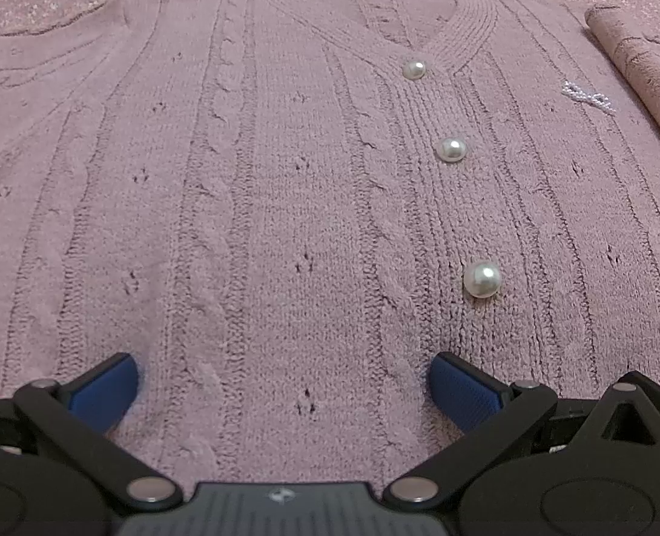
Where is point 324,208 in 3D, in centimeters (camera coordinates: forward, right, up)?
(17.4, -0.2, 2.3)

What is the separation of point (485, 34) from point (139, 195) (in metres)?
0.237

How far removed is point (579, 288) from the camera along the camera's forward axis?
6.24 inches

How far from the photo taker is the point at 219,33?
249 mm

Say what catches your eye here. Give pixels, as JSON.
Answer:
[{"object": "mauve cable-knit cardigan", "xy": [264, 168]}]

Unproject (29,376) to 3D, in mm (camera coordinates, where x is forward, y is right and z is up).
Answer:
(128, -104, -40)

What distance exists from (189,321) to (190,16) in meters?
0.230

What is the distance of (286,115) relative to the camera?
20.5 cm

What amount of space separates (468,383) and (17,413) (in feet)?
0.348

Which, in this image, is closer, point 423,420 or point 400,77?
point 423,420

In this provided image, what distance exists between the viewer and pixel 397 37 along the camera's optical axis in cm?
24.9

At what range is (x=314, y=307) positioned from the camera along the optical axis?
0.494 feet

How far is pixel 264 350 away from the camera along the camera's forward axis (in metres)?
0.142

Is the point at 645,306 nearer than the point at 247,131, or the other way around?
the point at 645,306

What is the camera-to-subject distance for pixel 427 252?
0.164 m

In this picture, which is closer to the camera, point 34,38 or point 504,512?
point 504,512

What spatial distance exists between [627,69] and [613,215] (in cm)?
16.1

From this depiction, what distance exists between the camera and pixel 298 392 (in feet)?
0.443
